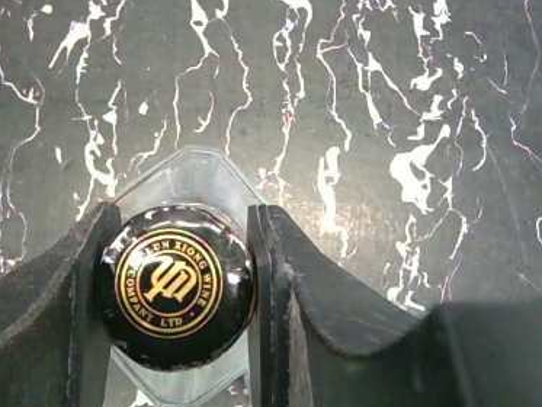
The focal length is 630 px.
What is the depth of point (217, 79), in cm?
40.2
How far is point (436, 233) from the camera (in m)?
0.392
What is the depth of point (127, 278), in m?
0.116
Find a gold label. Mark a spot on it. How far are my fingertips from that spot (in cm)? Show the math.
Where the fingertips would meet: pixel (187, 218), depth ≈ 14.9 cm
Gold label: pixel (170, 263), depth ≈ 11.6 cm
Forward = object depth - fingertip depth = 11.6 - 14.9 = -3.3 cm
Right of the fingertips ≈ -0.1 cm
Down from the fingertips ≈ 0.5 cm
Total distance = sqrt(forward^2 + right^2 + down^2) = sqrt((-3.3)^2 + (-0.1)^2 + 0.5^2) = 3.3 cm
